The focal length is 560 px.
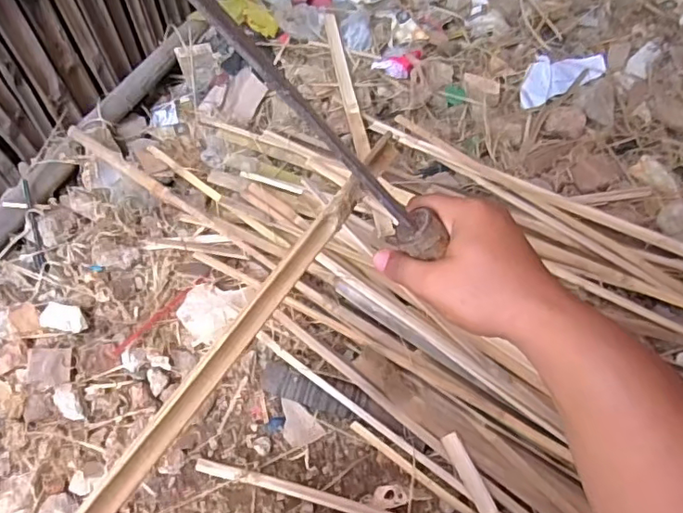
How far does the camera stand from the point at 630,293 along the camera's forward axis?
2.731 feet

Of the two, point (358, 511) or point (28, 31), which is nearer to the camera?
point (358, 511)

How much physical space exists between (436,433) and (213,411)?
30.8cm

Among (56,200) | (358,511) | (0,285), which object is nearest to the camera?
(358,511)

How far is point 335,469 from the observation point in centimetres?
75.5

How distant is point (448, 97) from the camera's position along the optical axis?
1033 millimetres

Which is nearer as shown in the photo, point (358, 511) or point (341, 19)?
point (358, 511)

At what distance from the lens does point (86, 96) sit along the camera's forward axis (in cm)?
97.8

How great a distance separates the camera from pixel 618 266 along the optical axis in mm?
824

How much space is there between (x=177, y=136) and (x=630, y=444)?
91.9 cm

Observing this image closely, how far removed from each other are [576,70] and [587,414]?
3.110ft

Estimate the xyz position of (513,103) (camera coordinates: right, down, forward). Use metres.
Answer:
(0.323, -0.286, 1.056)

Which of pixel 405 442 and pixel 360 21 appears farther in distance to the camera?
pixel 360 21

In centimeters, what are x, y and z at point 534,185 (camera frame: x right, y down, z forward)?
(31.1, -11.5, 91.3)

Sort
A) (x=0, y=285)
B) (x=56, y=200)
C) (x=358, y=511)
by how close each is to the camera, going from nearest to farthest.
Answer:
(x=358, y=511)
(x=0, y=285)
(x=56, y=200)

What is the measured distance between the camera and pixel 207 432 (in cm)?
77.4

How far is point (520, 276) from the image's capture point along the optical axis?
0.344m

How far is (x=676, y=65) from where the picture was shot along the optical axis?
1059 mm

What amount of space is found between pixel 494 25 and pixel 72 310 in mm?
960

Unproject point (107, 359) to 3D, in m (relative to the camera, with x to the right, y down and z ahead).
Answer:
(-0.329, 0.145, 0.787)

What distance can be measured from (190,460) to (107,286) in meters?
0.285

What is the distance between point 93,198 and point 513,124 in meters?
0.733

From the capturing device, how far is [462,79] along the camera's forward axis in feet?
3.416
